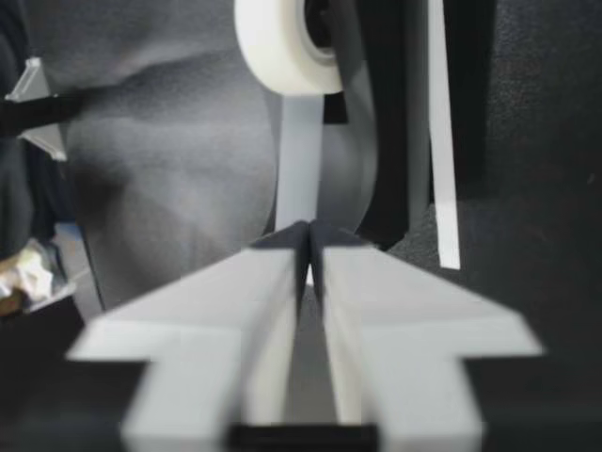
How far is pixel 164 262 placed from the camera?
397 mm

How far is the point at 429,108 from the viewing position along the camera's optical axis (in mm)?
227

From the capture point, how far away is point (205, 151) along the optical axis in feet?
1.080

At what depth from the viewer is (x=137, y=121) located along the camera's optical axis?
0.363 metres

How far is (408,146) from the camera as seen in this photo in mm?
217

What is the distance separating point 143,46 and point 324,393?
0.217 metres

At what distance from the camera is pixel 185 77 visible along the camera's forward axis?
1.050 feet

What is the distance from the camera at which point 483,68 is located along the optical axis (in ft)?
0.688

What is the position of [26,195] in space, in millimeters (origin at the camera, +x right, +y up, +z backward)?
(-334, 49, -736)

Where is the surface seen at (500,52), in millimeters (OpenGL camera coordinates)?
(69, 62, -203)

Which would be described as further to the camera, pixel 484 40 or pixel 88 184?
pixel 88 184

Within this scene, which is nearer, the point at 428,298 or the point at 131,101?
the point at 428,298

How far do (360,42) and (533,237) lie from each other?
0.308ft

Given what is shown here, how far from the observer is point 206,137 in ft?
1.066

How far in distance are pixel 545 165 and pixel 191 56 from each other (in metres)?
0.189

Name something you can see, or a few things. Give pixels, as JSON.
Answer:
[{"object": "tape strip", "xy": [301, 160]}]

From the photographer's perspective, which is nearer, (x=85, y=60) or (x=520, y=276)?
(x=520, y=276)

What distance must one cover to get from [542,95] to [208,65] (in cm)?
17.0
